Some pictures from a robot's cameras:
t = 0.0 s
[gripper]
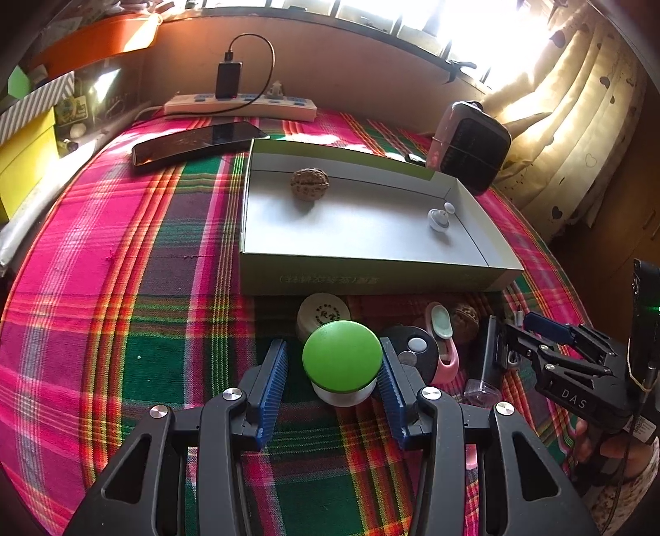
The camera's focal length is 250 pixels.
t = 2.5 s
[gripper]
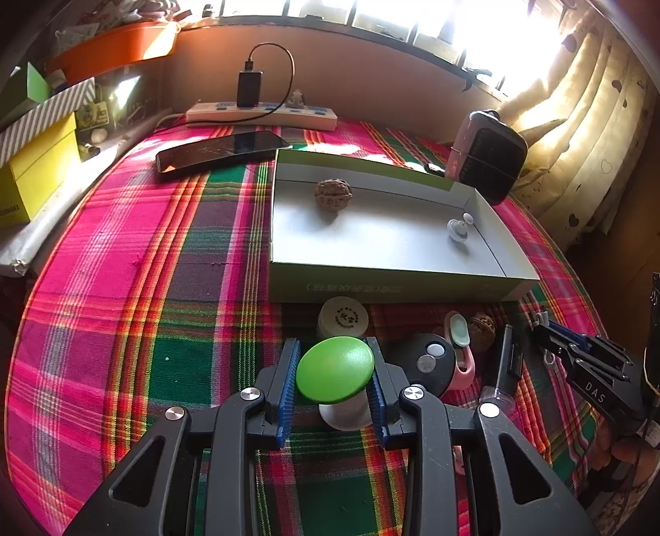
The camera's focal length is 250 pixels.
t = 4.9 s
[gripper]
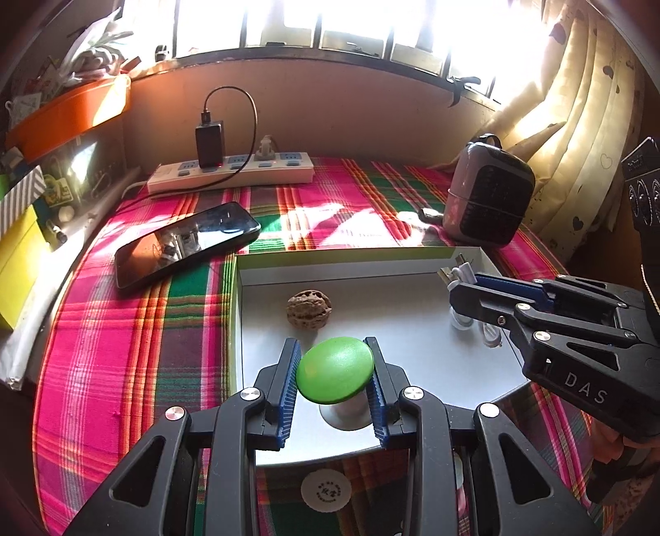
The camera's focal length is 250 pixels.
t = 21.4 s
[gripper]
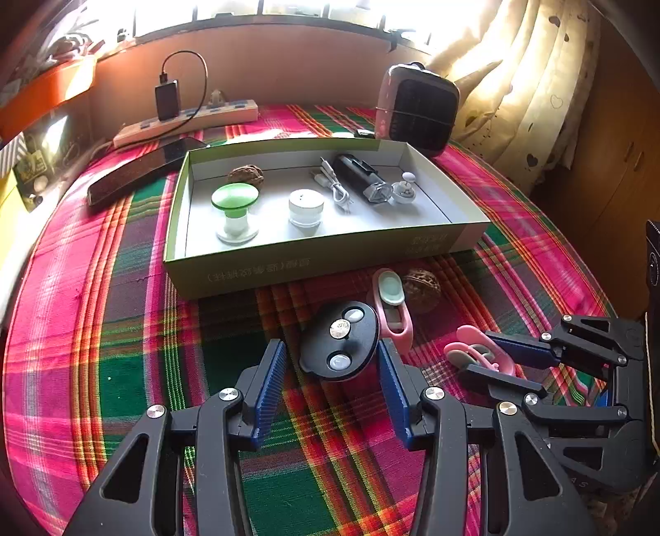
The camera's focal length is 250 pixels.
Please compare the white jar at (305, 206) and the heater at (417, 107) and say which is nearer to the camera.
The white jar
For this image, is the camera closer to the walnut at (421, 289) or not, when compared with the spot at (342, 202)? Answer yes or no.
Yes
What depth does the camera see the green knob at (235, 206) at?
14.8 centimeters
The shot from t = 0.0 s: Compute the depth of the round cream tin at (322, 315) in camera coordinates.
12.7 centimeters
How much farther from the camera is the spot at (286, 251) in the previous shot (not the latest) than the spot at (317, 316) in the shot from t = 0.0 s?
6.5 centimeters
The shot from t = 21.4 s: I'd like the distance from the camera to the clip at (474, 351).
12.6 centimeters
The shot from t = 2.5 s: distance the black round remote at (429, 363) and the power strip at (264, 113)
40.4 centimeters
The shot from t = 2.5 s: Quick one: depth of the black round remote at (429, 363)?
11.9 centimeters
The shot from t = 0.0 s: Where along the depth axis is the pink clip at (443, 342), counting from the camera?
13.8 centimeters
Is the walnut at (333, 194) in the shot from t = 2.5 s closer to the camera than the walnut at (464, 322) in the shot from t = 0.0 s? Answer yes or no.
No
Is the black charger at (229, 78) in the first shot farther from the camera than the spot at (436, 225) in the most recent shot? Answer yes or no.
Yes
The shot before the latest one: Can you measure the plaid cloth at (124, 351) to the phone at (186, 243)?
12.0 centimeters
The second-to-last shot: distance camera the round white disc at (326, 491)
9.8 centimeters
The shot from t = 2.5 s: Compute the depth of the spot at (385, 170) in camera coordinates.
24.0 centimeters
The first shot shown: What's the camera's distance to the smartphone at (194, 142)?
22.0 centimeters
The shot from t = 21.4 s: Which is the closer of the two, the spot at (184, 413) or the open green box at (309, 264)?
The spot at (184, 413)
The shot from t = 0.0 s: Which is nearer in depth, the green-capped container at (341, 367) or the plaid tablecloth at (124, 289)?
The green-capped container
